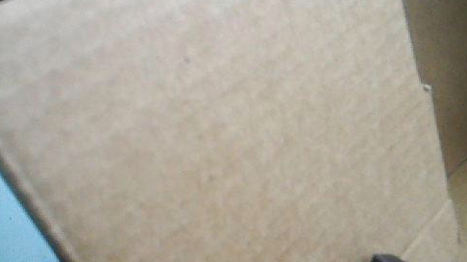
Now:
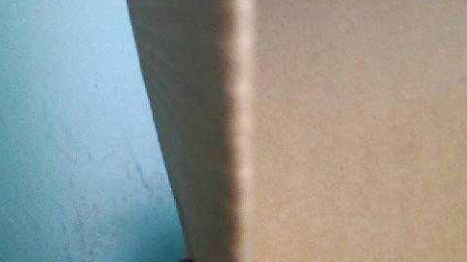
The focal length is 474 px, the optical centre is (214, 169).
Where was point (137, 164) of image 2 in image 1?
out of view
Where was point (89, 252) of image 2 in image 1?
out of view
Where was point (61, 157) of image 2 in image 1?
out of view
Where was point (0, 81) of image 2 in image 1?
out of view
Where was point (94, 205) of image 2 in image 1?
out of view
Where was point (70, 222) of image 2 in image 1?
out of view
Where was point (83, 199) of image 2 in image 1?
out of view
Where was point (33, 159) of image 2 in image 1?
out of view
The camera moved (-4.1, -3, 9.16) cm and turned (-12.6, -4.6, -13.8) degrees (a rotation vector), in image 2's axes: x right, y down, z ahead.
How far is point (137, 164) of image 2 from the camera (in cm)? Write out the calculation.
In image 1: out of view, so can't triangulate
Estimated depth ~ 35.0 cm
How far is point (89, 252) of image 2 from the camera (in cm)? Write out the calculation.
In image 1: out of view, so can't triangulate
Estimated depth ~ 32.7 cm
